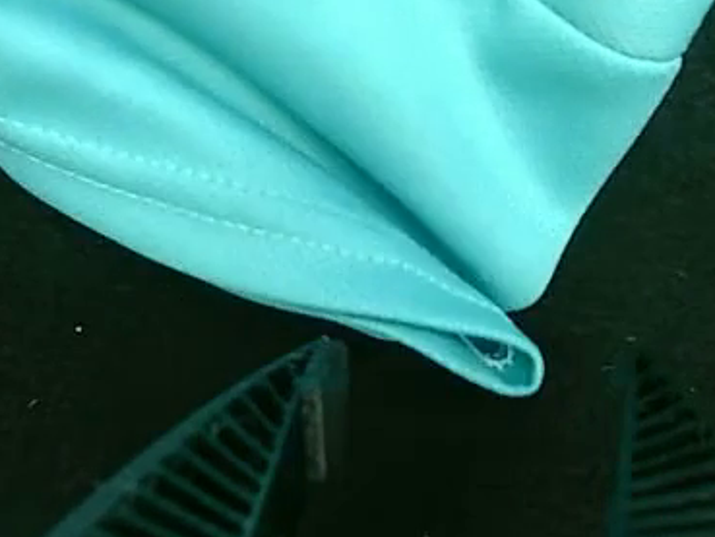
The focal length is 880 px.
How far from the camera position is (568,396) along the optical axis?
18.2cm

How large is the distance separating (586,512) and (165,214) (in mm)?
117

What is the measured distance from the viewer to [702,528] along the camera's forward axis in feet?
0.297

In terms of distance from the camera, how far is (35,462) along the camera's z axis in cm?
20.0

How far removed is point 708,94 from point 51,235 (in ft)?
0.408

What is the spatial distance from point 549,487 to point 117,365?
9.6 cm

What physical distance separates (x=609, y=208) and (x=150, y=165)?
0.272 feet

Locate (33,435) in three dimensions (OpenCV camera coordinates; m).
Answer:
(-0.071, 0.036, 0.197)

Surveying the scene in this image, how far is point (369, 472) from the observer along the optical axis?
0.640ft

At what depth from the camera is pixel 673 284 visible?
16.8cm

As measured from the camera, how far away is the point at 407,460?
19.3 cm

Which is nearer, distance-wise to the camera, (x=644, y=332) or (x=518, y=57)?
(x=518, y=57)

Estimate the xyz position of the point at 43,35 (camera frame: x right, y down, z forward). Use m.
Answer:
(-0.047, -0.035, 0.130)

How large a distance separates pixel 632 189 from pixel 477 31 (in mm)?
50

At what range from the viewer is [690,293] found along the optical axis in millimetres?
169

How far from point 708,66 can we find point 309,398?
88 millimetres

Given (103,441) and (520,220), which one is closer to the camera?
(520,220)

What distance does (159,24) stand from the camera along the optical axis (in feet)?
0.428

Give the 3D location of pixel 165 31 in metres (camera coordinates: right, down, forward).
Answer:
(-0.029, -0.035, 0.131)

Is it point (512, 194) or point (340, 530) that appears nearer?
point (512, 194)

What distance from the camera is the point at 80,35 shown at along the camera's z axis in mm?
131
